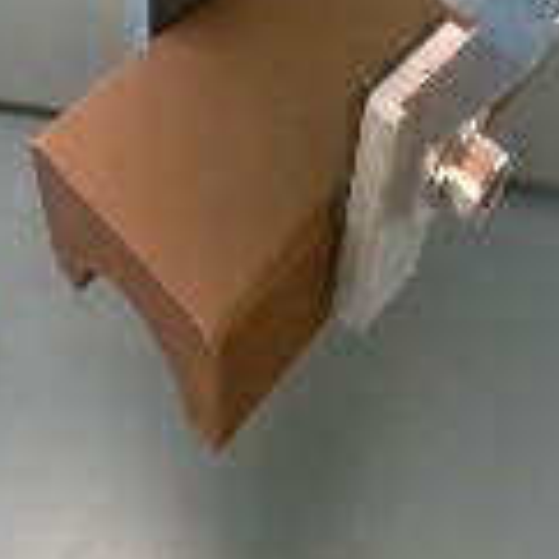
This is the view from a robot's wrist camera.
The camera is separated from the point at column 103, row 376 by 33.0 cm.
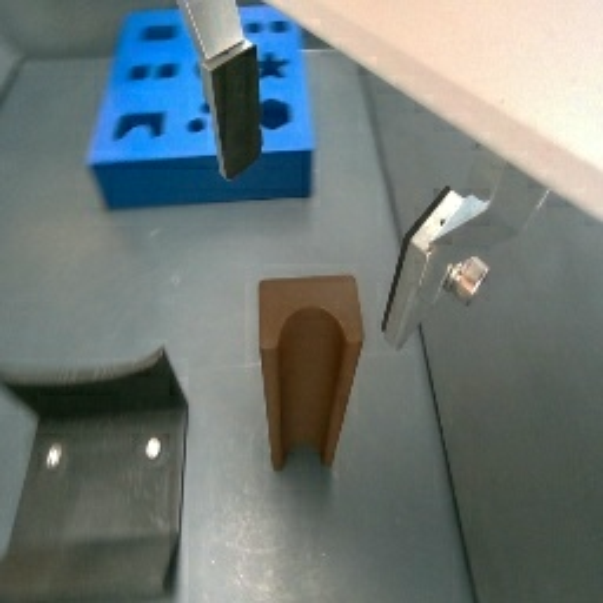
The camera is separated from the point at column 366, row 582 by 25.4 cm.
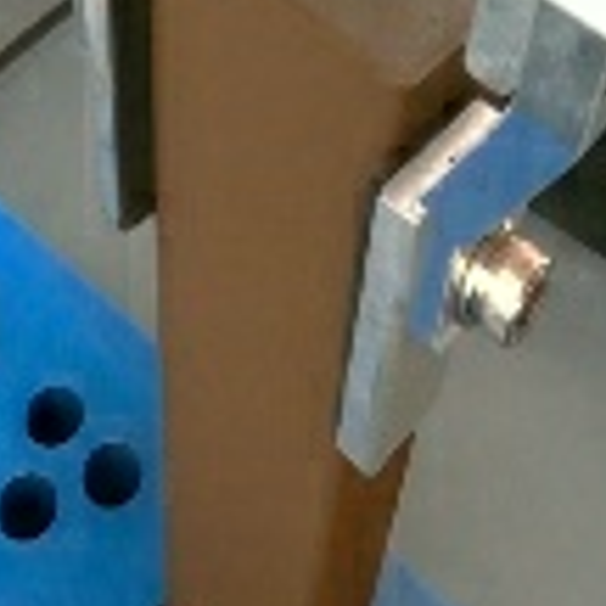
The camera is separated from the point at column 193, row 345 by 17.1 cm.
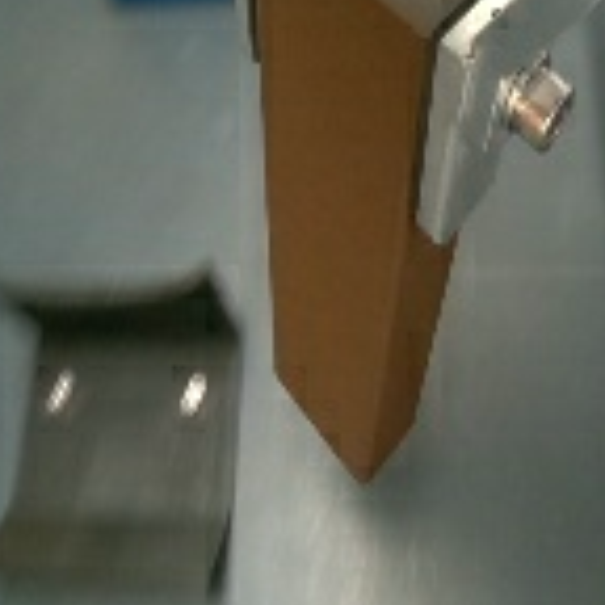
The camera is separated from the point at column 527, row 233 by 36.4 cm.
